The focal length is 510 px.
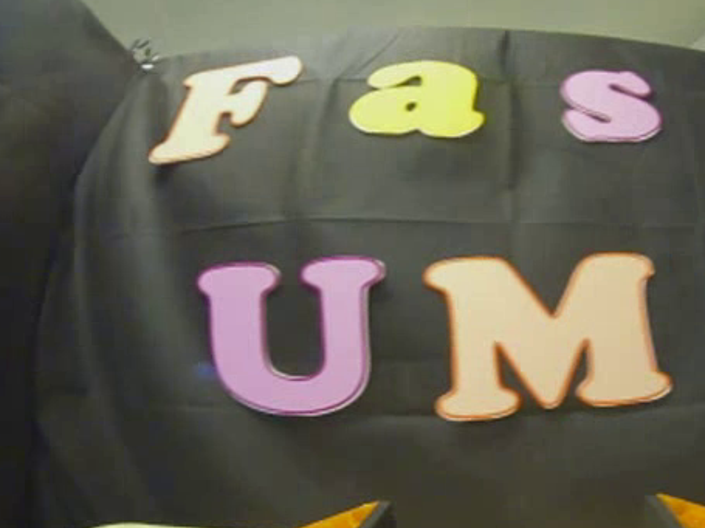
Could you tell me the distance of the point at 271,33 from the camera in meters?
2.615

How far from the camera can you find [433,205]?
763 millimetres

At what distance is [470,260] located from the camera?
27.85 inches

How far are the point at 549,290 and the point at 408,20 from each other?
93.09 inches

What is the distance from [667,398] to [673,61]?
823 mm

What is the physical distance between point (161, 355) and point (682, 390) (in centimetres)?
84.3

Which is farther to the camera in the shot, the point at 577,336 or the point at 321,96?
the point at 321,96

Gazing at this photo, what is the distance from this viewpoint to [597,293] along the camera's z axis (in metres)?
0.645

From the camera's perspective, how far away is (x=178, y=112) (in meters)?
0.977

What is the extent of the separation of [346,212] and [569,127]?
1.406 feet

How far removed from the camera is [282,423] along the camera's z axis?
0.726 meters

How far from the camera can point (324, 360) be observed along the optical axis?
71.8 cm

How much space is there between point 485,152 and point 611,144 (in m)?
0.226

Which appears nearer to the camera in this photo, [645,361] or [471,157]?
[645,361]

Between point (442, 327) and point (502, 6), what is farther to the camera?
point (502, 6)

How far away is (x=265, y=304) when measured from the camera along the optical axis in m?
0.759

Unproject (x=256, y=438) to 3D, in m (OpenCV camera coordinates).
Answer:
(-0.171, 0.306, 0.737)

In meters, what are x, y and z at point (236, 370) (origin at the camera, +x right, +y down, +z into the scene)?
(-0.194, 0.184, 0.757)

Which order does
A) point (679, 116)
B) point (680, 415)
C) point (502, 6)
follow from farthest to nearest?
point (502, 6) → point (679, 116) → point (680, 415)

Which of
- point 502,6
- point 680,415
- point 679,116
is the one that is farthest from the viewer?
point 502,6

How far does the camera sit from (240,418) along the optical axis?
0.746 m

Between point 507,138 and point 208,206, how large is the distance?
538mm

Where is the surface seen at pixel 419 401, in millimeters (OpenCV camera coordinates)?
(89, 223, 671)
